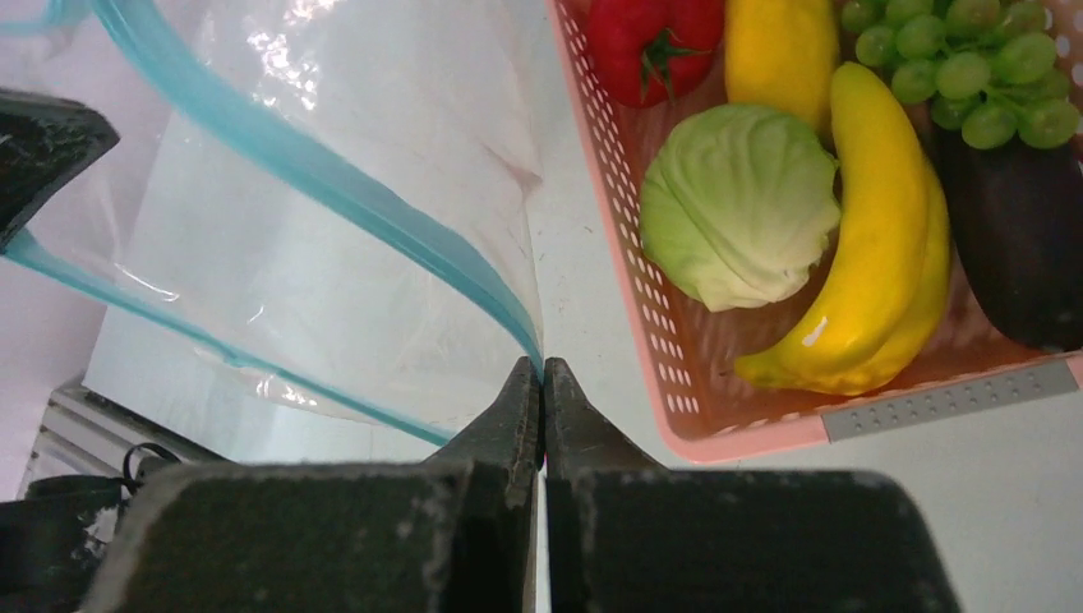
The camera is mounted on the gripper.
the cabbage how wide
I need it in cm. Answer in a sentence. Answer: In reality, the cabbage is 8.9 centimetres wide.
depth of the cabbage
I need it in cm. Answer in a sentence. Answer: The depth at the cabbage is 23.8 centimetres.
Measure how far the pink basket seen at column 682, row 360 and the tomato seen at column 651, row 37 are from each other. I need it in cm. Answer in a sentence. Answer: The pink basket seen at column 682, row 360 and the tomato seen at column 651, row 37 are 17.9 centimetres apart.
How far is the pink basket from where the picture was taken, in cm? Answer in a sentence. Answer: In this image, the depth of the pink basket is roughly 29.8 centimetres.
